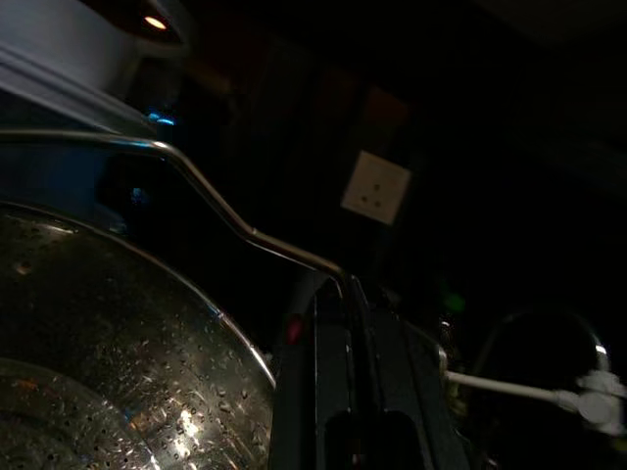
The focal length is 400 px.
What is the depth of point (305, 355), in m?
0.081
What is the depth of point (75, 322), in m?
0.148
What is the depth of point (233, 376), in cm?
16.3
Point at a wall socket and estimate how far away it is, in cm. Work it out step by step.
Location: (374, 187)
Edges: (365, 216), (387, 160)
Size in pixels = √((387 − 365)² + (216 − 160)²) = 60 px
Actual size ≈ 8.3 cm
Distance from the camera = focal length × actual size ÷ size in pixels = 400 × 8.3 ÷ 60 = 55.3 cm
